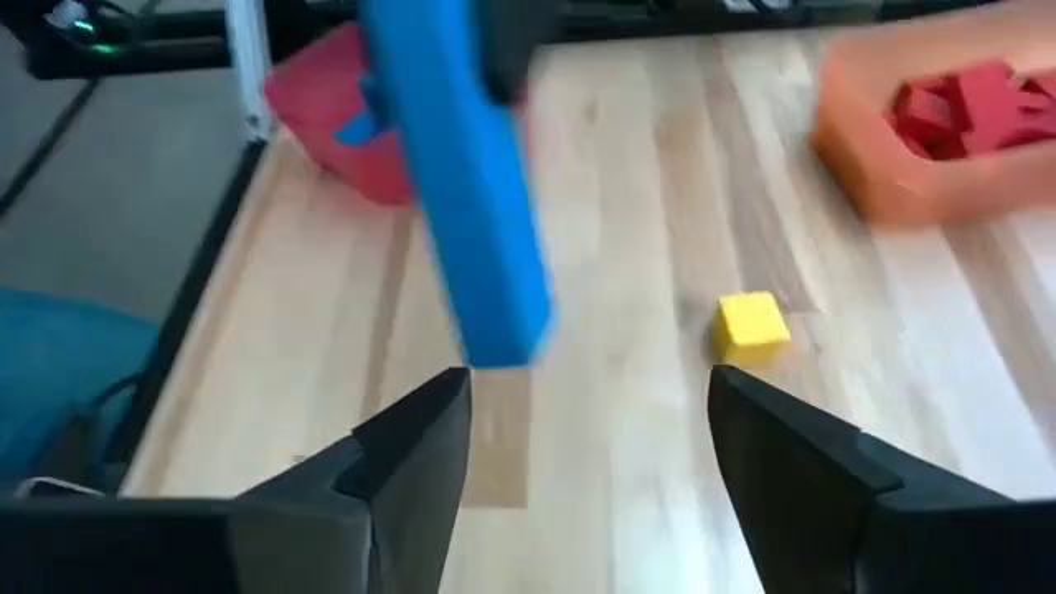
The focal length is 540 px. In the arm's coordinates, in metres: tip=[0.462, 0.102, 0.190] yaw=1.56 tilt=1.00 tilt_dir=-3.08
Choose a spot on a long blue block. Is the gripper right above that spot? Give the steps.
Long blue block: at (456, 129)
Where the gripper would land: (601, 563)
Error right in the image ≈ -0.018 m
Error up in the image ≈ 0.026 m
Image right, in the arm's axes = (cos(yaw), sin(yaw)) = (cos(1.56), sin(1.56)) = (0.011, 1.000)
Image up, in the arm's axes = (-sin(yaw), cos(yaw)) = (-1.000, 0.011)
Move = error right * image right + error up * image up = -0.018 * (0.011, 1.000) + 0.026 * (-1.000, 0.011) = (-0.026, -0.018) m
New position = tip + move = (0.462, 0.102) + (-0.026, -0.018) = (0.436, 0.084) m
Length of the move = sqrt((-0.026)^2 + (-0.018)^2) = 0.032 m
Lined up (within 0.02 m)? 0.032 >= 0.02, so no
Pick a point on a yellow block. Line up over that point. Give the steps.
Yellow block: at (749, 330)
Where the gripper would land: (601, 563)
Error right in the image ≈ 0.087 m
Error up in the image ≈ 0.105 m
Image right, in the arm's axes = (cos(yaw), sin(yaw)) = (cos(1.56), sin(1.56)) = (0.011, 1.000)
Image up, in the arm's axes = (-sin(yaw), cos(yaw)) = (-1.000, 0.011)
Move = error right * image right + error up * image up = 0.087 * (0.011, 1.000) + 0.105 * (-1.000, 0.011) = (-0.104, 0.088) m
New position = tip + move = (0.462, 0.102) + (-0.104, 0.088) = (0.358, 0.190) m
Length of the move = sqrt((-0.104)^2 + 0.088^2) = 0.136 m
Lined up before moving (within 0.02 m)? 0.136 >= 0.02, so no
